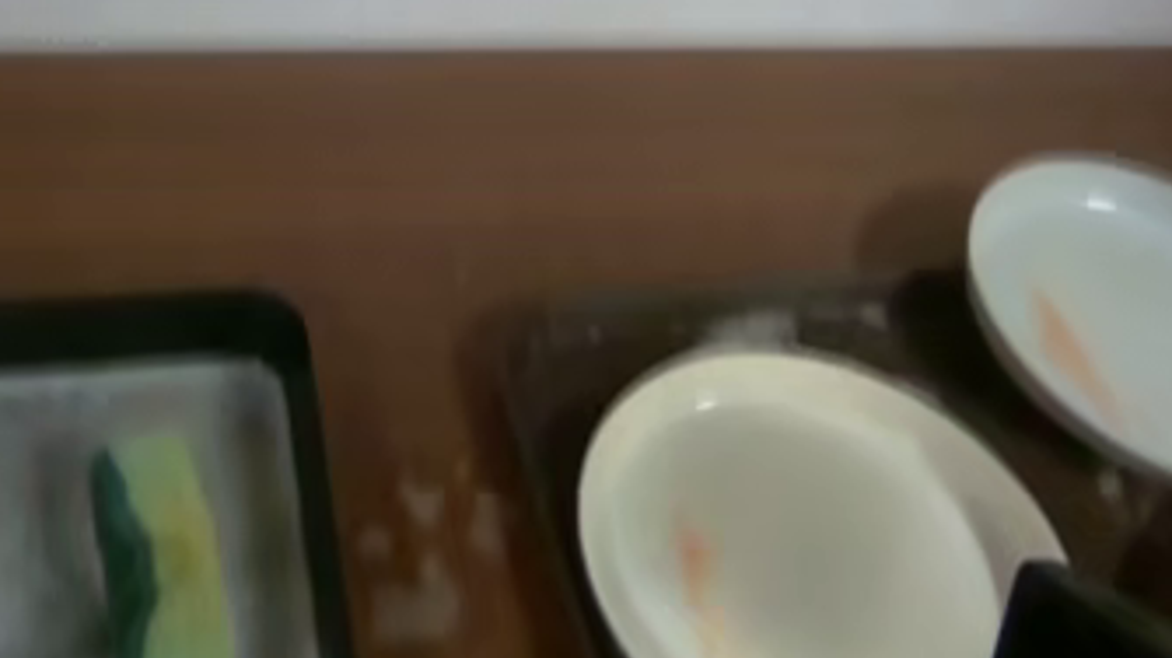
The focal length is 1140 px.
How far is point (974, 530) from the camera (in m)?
0.452
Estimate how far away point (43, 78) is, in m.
0.595
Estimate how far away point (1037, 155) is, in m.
0.661
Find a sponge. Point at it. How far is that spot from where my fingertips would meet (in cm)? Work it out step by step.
Where the fingertips would meet: pixel (436, 631), depth ≈ 9.5 cm
Sponge: pixel (152, 512), depth ≈ 35.9 cm
Ahead = object depth - fingertip depth = 35.9 - 9.5 = 26.4 cm
Right of the fingertips ≈ -9.3 cm
Down from the fingertips ≈ 5.6 cm
Straight-line distance = √(ahead² + right² + down²) = √(26.4² + (-9.3)² + 5.6²) = 28.5 cm
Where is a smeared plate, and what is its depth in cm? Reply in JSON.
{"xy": [813, 526], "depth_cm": 44.4}
